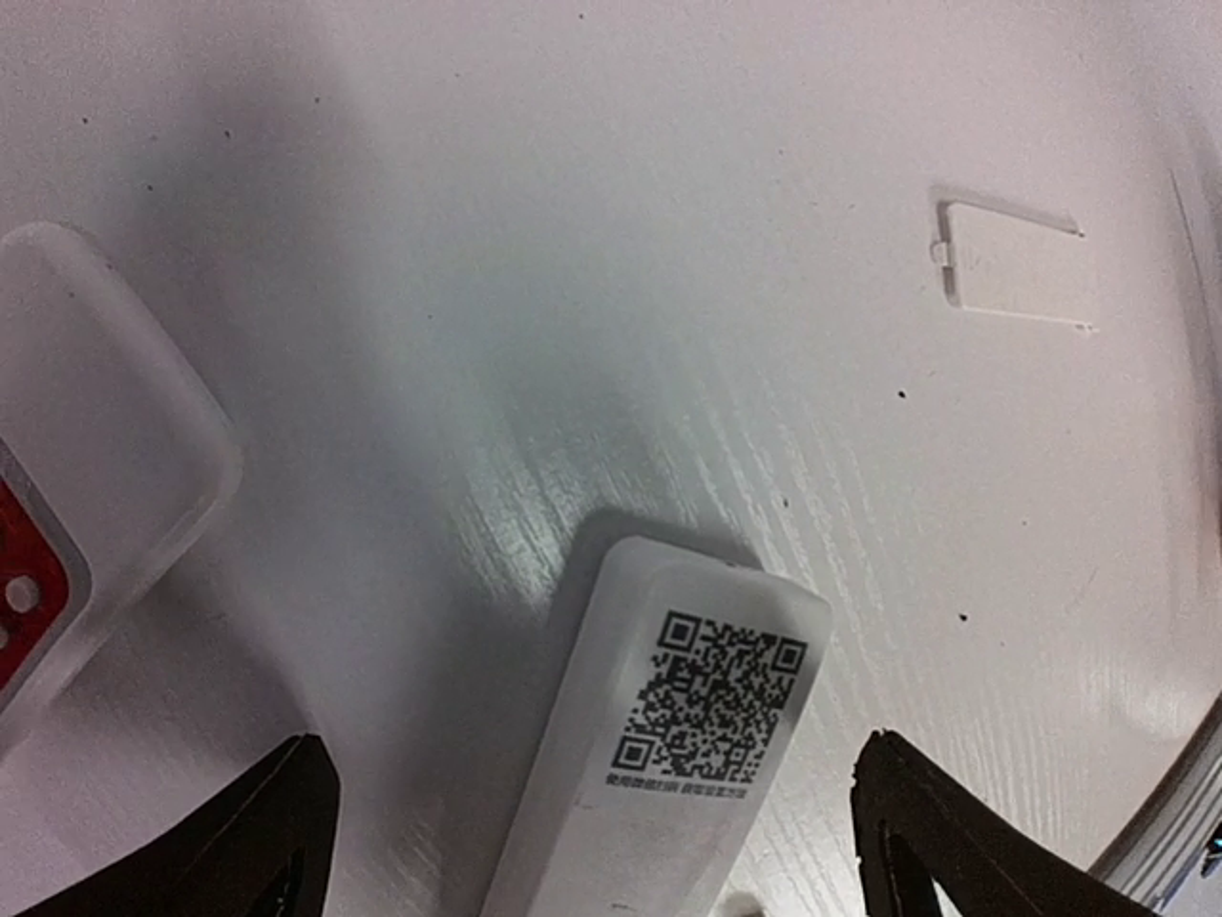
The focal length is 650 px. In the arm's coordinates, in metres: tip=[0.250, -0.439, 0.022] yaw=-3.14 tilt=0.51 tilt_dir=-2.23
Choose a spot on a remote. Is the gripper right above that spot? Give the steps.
Remote: at (650, 803)
Spot straight below the gripper: (591, 783)
Offset right in the image: about 0.007 m
Offset up in the image: about -0.001 m
Image right, in the arm's axes = (cos(yaw), sin(yaw)) = (cos(-3.14), sin(-3.14)) = (-1.000, -0.002)
Image up, in the arm's axes = (-sin(yaw), cos(yaw)) = (0.002, -1.000)
Move = offset right * image right + offset up * image up = 0.007 * (-1.000, -0.002) + (-0.001) * (0.002, -1.000) = (-0.007, 0.001) m
Target = tip + move = (0.250, -0.439) + (-0.007, 0.001) = (0.243, -0.438) m
Length of the move = sqrt((-0.007)^2 + 0.001^2) = 0.007 m
Lined up (within 0.02 m)? 0.007 < 0.02, so yes
